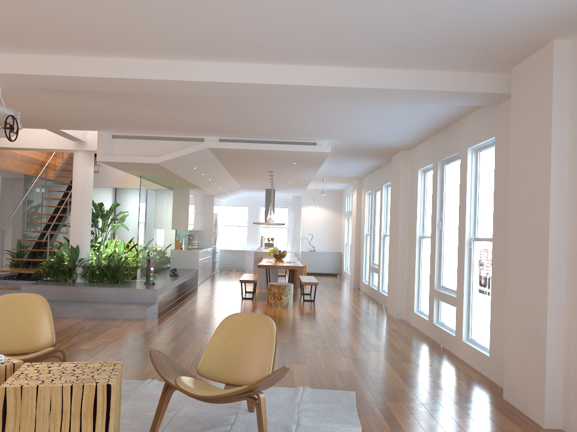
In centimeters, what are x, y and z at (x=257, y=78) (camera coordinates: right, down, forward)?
(-27, -121, 465)

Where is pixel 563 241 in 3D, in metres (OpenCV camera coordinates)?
(1.97, 0.18, 3.83)

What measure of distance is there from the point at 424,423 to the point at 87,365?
7.70 feet

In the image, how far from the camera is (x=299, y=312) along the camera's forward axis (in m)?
8.81

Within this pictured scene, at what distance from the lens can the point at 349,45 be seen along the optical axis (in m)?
4.12

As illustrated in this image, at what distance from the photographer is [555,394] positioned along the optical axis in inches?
149

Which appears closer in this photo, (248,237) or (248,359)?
(248,359)

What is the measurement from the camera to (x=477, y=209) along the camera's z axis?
584 cm

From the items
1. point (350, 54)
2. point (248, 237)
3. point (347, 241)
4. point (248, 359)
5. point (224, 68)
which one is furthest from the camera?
point (248, 237)

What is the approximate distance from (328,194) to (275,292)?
27.3 feet

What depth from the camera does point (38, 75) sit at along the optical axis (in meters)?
4.62

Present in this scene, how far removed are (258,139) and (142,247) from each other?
3511 mm

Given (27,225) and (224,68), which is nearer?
(224,68)

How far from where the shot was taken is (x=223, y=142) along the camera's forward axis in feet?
26.1

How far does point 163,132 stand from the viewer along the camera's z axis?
767 centimetres

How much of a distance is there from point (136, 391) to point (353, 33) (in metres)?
3.25

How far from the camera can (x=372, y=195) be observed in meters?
11.8

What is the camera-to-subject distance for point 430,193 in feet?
25.3

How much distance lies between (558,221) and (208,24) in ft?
9.45

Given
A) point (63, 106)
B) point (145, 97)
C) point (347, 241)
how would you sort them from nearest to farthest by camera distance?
point (145, 97)
point (63, 106)
point (347, 241)

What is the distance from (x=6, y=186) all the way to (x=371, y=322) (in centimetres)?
915

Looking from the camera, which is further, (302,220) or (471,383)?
(302,220)

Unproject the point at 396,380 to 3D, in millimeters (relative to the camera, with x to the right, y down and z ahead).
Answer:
(1002, 1520, 4907)
